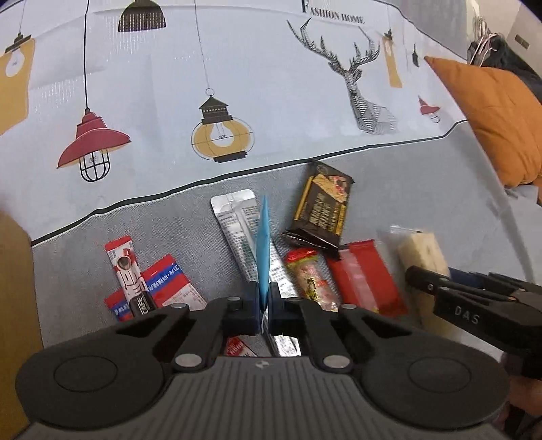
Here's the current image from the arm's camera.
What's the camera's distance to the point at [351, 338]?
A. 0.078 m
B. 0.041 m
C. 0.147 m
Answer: A
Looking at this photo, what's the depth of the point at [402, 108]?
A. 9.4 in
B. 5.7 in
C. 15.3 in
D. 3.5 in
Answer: C
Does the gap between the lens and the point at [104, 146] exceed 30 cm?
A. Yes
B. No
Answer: B
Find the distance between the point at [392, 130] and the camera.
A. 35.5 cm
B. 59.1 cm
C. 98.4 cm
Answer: A
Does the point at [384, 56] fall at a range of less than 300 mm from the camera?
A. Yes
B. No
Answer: B
